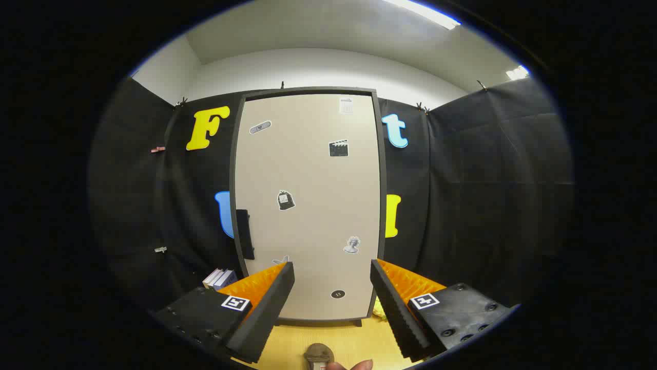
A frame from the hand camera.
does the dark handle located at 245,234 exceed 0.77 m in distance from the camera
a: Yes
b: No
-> b
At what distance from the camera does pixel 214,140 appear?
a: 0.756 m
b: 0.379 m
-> a
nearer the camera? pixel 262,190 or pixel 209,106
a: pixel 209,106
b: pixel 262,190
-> b
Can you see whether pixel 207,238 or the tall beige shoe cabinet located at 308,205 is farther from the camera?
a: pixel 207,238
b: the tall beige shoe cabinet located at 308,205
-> a
